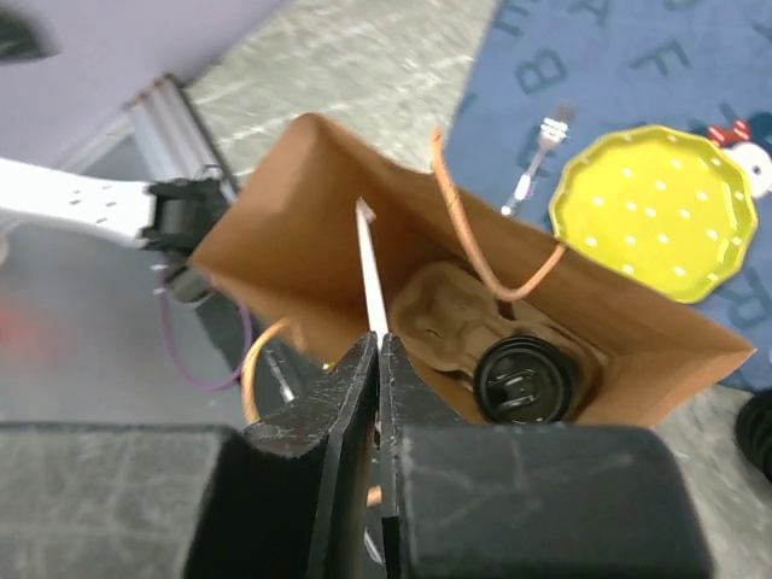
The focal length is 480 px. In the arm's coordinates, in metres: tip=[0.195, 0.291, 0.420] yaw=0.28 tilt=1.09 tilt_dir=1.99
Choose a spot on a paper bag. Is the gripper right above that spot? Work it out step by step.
Paper bag: pixel (282, 252)
Where the gripper would land: (476, 368)
Error right in the image ≈ -0.120 m
Error up in the image ≈ 0.079 m
Image right, in the arm's axes = (cos(yaw), sin(yaw)) = (cos(0.28), sin(0.28)) = (0.961, 0.276)
Image up, in the arm's axes = (-sin(yaw), cos(yaw)) = (-0.276, 0.961)
Move = error right × image right + error up × image up = -0.120 × (0.961, 0.276) + 0.079 × (-0.276, 0.961) = (-0.137, 0.043) m
New position = tip + move = (0.195, 0.291) + (-0.137, 0.043) = (0.058, 0.334) m
Distance to move = √((-0.137)² + 0.043²) = 0.144 m
Lined up (within 0.02 m)? 0.144 ≥ 0.02, so no
